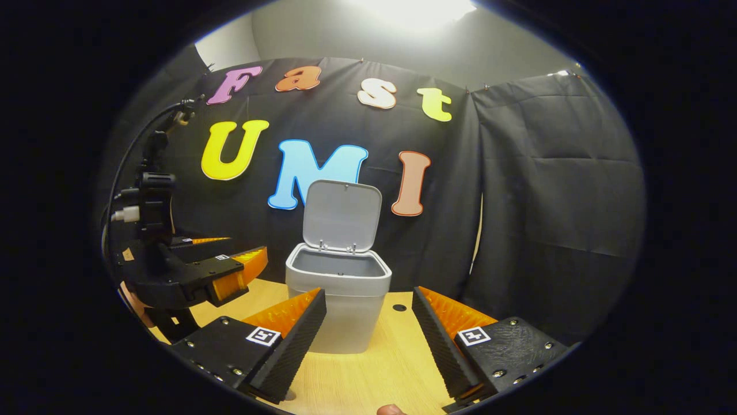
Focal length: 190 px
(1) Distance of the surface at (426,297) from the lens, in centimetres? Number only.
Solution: 12.4
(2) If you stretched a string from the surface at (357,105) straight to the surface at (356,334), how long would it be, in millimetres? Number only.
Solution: 893
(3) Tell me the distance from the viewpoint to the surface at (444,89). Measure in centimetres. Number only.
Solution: 74.3
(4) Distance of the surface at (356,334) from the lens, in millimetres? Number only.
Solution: 329
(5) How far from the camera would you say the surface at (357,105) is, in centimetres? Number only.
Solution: 65.5
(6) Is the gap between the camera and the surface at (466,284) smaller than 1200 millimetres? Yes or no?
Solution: Yes.
